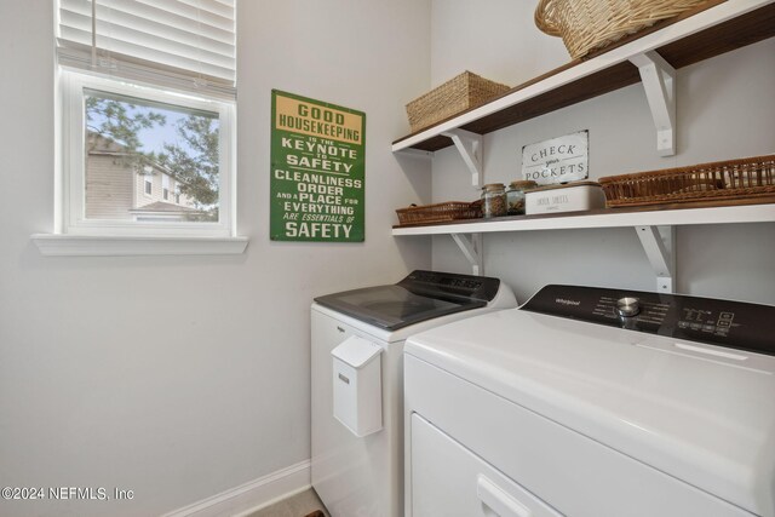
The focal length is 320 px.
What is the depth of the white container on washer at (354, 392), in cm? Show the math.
Opposite edges: (357, 336), (356, 436)
Real span ~ 32.3 cm
Apparent span = sqrt((357 - 356)**2 + (436 - 336)**2) = 100 px
Depth = focal length * real span / apparent span = 320 * 32.3 / 100 = 103.4 cm
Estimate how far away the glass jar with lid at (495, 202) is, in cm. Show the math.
Opposite edges: (493, 183), (493, 217)
Real span ~ 14.5 cm
Apparent span = 217 - 183 = 34 px
Depth = focal length * real span / apparent span = 320 * 14.5 / 34 = 136.5 cm
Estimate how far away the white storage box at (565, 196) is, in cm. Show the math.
Opposite edges: (524, 202), (604, 194)
Real span ~ 26.6 cm
Apparent span = sqrt((604 - 524)**2 + (202 - 194)**2) = 80 px
Depth = focal length * real span / apparent span = 320 * 26.6 / 80 = 106.4 cm
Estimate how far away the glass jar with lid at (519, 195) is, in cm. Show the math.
Opposite edges: (525, 179), (509, 215)
Real span ~ 15.7 cm
Apparent span = sqrt((525 - 509)**2 + (215 - 179)**2) = 39 px
Depth = focal length * real span / apparent span = 320 * 15.7 / 39 = 128.8 cm
